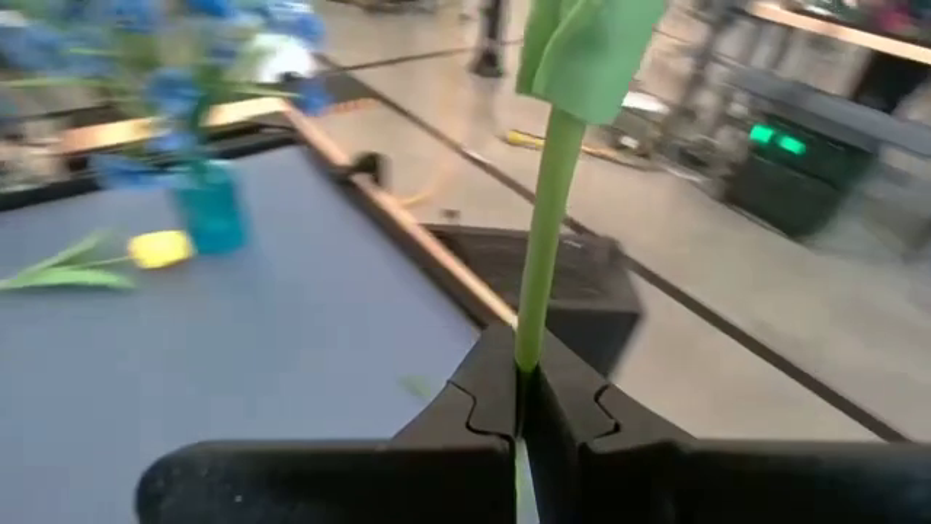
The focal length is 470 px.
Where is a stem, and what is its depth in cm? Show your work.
Position in the image: (563, 128)
Edge pixels: (519, 366), (569, 114)
Size in the image = √((569 - 519)² + (366 - 114)²) = 257 px
True size ≈ 4.4 cm
Distance from the camera = focal length × true size / size in the image = 470 × 4.4 / 257 = 8.0 cm
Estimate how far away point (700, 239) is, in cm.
214.5
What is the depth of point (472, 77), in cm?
334.3
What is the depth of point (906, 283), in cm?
206.9
